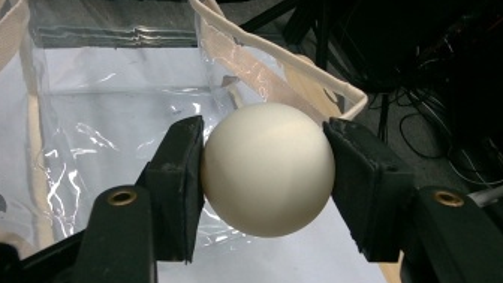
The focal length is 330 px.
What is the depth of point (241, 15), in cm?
153.2
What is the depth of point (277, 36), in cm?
154.7
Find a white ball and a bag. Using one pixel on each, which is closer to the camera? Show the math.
White ball: at (267, 157), depth ≈ 8.3 cm
Bag: at (113, 54), depth ≈ 41.9 cm
Depths: 8.3 < 41.9
Closer: white ball
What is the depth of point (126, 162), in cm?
35.1
